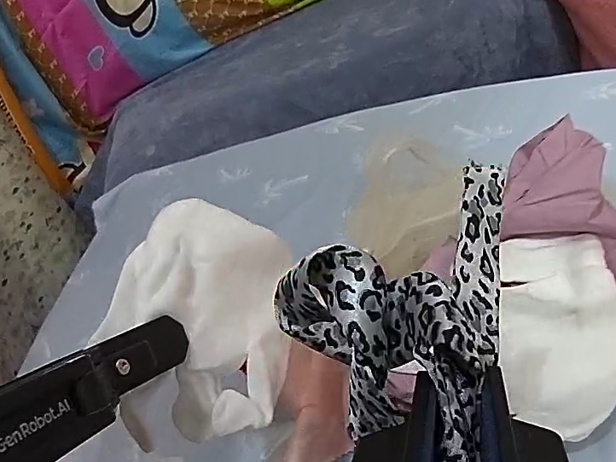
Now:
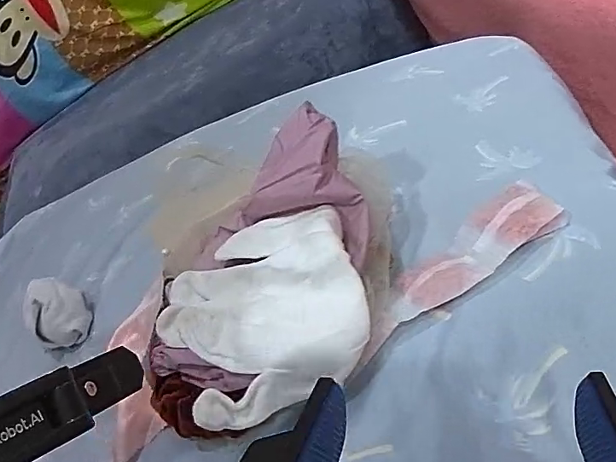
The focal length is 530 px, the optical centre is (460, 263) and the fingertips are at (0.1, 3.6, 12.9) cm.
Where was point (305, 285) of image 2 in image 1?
[570, 320]
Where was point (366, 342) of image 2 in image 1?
out of view
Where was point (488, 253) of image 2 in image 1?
out of view
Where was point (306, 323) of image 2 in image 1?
[574, 363]
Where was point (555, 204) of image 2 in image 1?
out of view
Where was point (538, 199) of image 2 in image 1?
out of view
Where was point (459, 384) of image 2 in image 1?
out of view
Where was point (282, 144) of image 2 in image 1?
[546, 159]
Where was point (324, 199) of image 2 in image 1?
[590, 228]
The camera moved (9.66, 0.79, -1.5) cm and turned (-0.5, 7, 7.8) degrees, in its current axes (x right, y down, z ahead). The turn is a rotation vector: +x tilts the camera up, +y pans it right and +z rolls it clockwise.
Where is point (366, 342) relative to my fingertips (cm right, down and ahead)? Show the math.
In image 1: out of view, so can't triangulate
Depth by eye ≈ 24.3 cm
Right of the camera = (x − centre x) × depth ÷ focal length = (366 − 460) × 24.3 ÷ 530 = -4.3 cm
Down from the camera = (y − centre y) × depth ÷ focal length = (342 − 263) × 24.3 ÷ 530 = 3.6 cm
From the fingertips = (right, down, depth) − fingertips = (-4.3, 3.6, 24.3) − (0.1, 3.6, 12.9) = (-4.4, 0.0, 11.4) cm
Between the fingers? no
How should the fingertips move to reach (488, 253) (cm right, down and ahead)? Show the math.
In image 1: out of view, so can't triangulate
Depth by eye ≈ 27.9 cm
Right of the camera = (x − centre x) × depth ÷ focal length = (488 − 460) × 27.9 ÷ 530 = 1.5 cm
Down from the camera = (y − centre y) × depth ÷ focal length = (253 − 263) × 27.9 ÷ 530 = -0.5 cm
From the fingertips = (right, down, depth) − fingertips = (1.5, -0.5, 27.9) − (0.1, 3.6, 12.9) = (1.4, -4.1, 15.0) cm
Between the fingers? no
